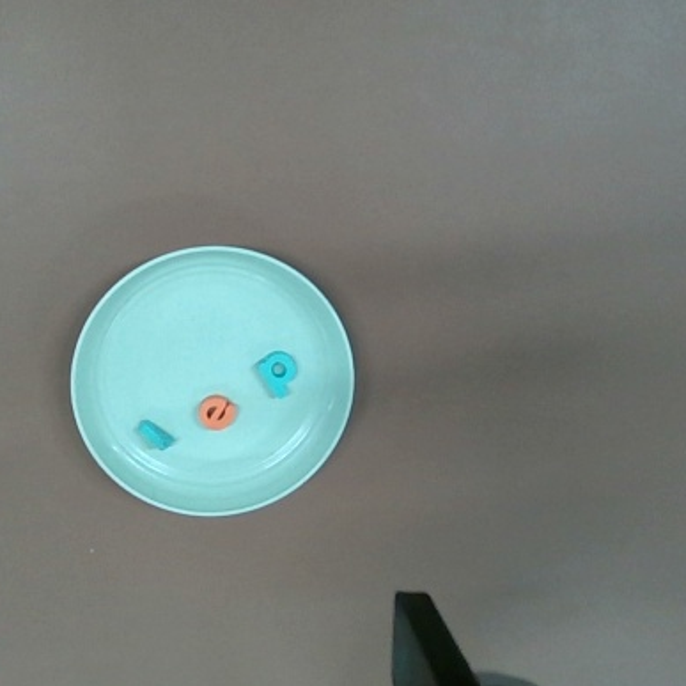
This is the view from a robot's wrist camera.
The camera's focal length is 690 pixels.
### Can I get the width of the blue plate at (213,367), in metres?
From the image, the width of the blue plate at (213,367) is estimated at 0.198 metres.

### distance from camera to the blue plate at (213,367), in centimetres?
Measured from the camera, the blue plate at (213,367) is 50.1 centimetres away.

